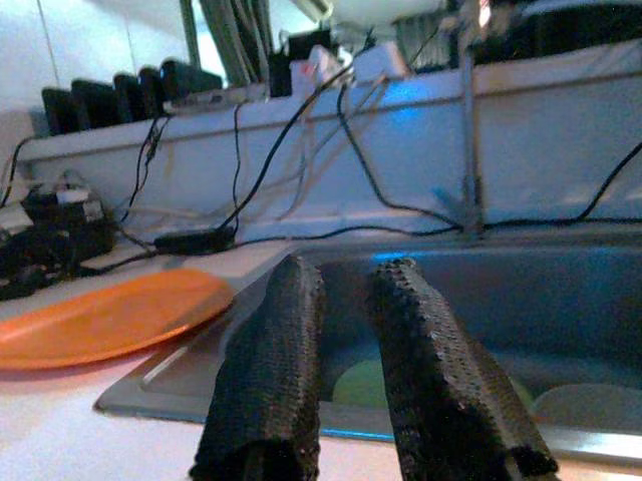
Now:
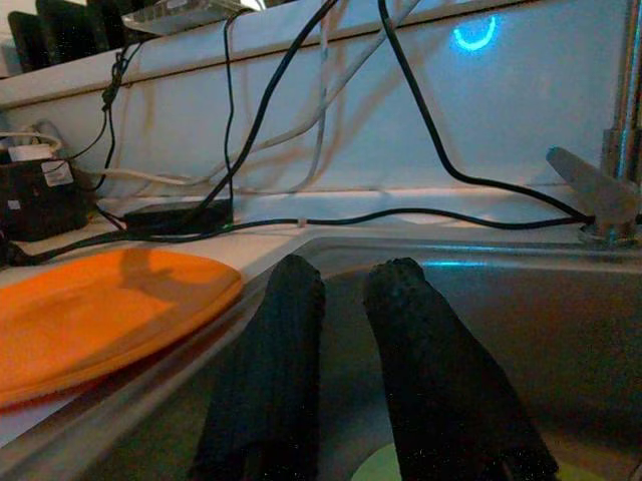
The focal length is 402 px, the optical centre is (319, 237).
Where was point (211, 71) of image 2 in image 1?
[219, 137]
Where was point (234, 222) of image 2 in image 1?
[236, 242]
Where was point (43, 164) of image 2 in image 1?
[84, 204]
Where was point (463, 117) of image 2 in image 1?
[389, 169]
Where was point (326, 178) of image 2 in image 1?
[302, 209]
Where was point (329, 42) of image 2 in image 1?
[305, 123]
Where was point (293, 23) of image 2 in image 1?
[282, 111]
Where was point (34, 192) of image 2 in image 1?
[72, 226]
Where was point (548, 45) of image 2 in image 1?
[431, 130]
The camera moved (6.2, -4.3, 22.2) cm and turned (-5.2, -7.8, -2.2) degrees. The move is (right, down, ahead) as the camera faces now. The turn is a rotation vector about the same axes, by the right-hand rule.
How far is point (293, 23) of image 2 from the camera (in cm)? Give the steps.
In image 1: (282, 111)
Lens distortion: small
Without the rotation = (282, 111) rotated by (5.2, 7.8, 2.2) degrees = (342, 70)
Disparity in x = 342 − 293 = 49 px
Pixels from centre = 342 − 319 = 23 px
Depth = (focal length × move right − pixels from centre × move ahead) ÷ disparity = (402 × 6.2 − 23 × 22.2) ÷ 49 = (2492.4 − 510.6) ÷ 49 = 1981.8 ÷ 49 = 40.4 cm
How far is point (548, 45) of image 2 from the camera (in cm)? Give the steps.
In image 1: (431, 130)
Lens distortion: small
Without the rotation = (431, 130) rotated by (5.2, 7.8, 2.2) degrees = (502, 89)
Disparity in x = 502 − 548 = -46 px
Pixels from centre = 502 − 319 = 183 px
Depth = (focal length × move right − pixels from centre × move ahead) ÷ disparity = (402 × 6.2 − 183 × 22.2) ÷ (-46) = (2492.4 − 4062.6) ÷ (-46) = -1570.2 ÷ (-46) = 34.1 cm
